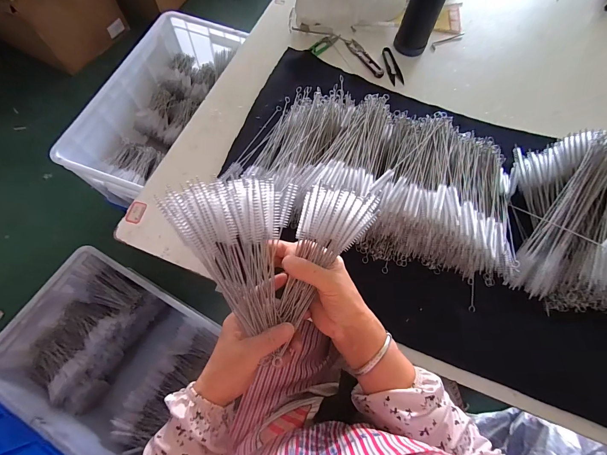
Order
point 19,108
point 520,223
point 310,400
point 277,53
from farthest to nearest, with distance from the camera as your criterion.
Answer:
1. point 19,108
2. point 277,53
3. point 520,223
4. point 310,400

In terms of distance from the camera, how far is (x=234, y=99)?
57.7 cm

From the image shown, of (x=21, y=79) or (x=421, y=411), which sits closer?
(x=421, y=411)

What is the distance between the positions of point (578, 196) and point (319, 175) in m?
0.386

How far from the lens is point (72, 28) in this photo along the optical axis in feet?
4.337

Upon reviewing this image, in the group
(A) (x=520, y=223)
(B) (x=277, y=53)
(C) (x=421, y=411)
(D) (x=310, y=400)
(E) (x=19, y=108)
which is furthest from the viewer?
(E) (x=19, y=108)

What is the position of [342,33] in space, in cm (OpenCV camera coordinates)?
(8.5, -41.9, 64.9)

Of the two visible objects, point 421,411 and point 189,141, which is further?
point 189,141

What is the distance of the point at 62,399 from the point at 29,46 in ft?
4.531

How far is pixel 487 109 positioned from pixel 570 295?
0.378 metres

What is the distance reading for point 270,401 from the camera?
459 millimetres

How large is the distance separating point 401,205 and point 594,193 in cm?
29.3

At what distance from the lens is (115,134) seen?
88.7 centimetres

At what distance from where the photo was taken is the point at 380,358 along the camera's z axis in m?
0.314

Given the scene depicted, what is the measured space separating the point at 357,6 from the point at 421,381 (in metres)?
0.685

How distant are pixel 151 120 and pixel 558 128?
1.021 metres

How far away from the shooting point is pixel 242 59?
623 mm

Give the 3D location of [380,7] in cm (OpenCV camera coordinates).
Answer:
(16.9, -48.4, 66.0)

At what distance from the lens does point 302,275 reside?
30.5 centimetres

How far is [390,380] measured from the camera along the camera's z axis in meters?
0.307

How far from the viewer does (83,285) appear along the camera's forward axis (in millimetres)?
894

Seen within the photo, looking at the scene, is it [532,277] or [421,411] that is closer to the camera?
[421,411]

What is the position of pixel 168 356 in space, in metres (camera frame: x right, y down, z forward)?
(-0.401, 0.382, 0.889)
